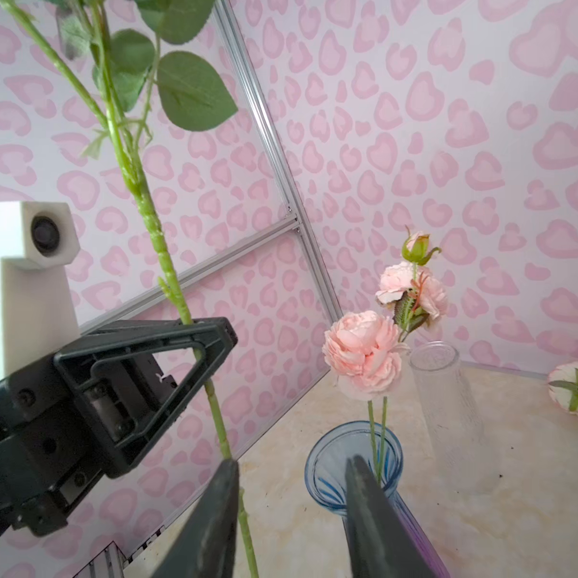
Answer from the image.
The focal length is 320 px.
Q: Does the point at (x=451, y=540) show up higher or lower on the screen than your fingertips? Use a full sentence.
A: In the image, the point at (x=451, y=540) appears lower than the fingertips.
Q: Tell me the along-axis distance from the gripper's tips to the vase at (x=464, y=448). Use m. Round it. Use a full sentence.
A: The axial distance from the jaws to the vase at (x=464, y=448) is 0.24 m.
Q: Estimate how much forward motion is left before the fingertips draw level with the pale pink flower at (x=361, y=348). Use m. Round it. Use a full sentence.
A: To be level with the pale pink flower at (x=361, y=348), the gripper must still advance 0.16 m.
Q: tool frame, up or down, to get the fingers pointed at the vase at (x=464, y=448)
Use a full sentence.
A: To aim directly at the vase at (x=464, y=448), the end effector must shift, in its own frame, down.
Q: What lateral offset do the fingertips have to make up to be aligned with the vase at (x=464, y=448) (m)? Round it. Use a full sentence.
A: For the fingers to line up with the vase at (x=464, y=448), the hand should shift 0.24 m to the right.
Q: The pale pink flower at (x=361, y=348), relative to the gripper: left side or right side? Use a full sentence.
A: With the gripper as reference, the pale pink flower at (x=361, y=348) sits to the right.
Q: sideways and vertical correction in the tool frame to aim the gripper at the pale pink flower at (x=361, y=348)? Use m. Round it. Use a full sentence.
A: The in-plane displacement from the gripper axis to the pale pink flower at (x=361, y=348) amounts to 0.06 m to the right and 0.07 m down.
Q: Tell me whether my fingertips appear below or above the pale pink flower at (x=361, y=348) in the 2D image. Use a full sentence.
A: In the 2D image, the fingertips are below the pale pink flower at (x=361, y=348).
